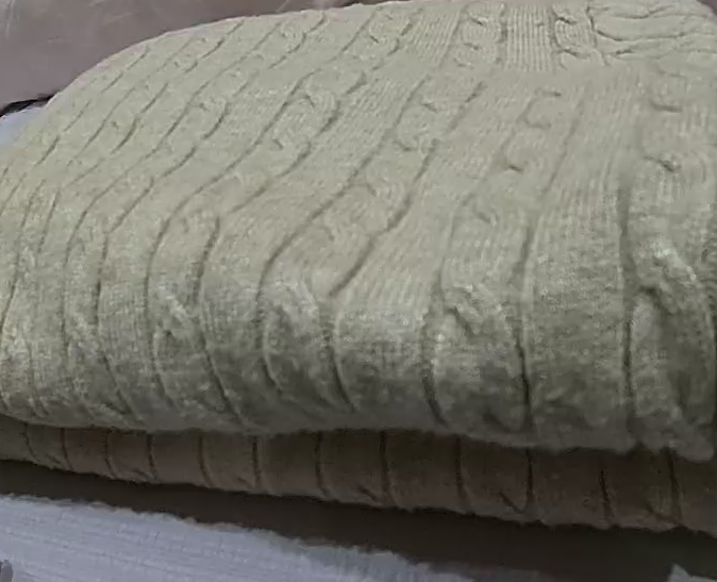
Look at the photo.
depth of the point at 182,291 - 12 cm
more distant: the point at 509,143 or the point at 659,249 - The point at 509,143
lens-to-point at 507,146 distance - 13 cm
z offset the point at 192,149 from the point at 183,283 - 4 cm
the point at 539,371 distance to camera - 9 cm
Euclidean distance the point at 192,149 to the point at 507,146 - 8 cm
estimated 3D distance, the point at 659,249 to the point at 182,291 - 8 cm
